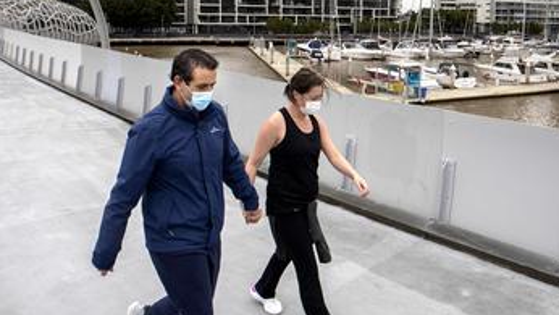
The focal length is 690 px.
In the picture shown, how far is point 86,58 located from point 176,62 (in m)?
15.3

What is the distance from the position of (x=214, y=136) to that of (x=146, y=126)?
352 mm

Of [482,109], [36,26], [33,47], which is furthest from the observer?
[36,26]

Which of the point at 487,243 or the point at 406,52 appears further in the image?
the point at 406,52

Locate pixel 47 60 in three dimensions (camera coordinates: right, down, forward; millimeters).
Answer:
(-7313, -3094, 22601)

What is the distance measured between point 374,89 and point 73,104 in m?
33.3

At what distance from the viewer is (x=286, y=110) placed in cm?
418

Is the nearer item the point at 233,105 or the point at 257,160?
the point at 257,160

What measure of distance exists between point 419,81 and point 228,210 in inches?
1398

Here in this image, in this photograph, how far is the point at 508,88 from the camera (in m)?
46.4

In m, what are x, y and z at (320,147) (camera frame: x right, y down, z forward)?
(0.25, -0.06, 4.18)

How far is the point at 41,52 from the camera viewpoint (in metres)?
23.7

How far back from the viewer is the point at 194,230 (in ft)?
11.0

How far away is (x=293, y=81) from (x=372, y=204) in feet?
11.9

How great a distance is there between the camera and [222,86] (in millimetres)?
10941

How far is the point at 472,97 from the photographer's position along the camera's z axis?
43.0 m

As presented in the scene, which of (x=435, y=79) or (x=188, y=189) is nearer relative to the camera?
(x=188, y=189)

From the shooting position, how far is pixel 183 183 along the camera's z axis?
11.0ft

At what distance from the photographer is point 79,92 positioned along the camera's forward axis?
18.0 m

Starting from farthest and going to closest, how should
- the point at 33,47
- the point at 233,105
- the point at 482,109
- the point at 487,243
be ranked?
the point at 482,109
the point at 33,47
the point at 233,105
the point at 487,243

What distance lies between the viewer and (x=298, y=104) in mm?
4125

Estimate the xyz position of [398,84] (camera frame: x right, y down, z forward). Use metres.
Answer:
(7.53, -4.61, 43.36)

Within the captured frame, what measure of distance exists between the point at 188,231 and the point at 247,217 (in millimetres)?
475
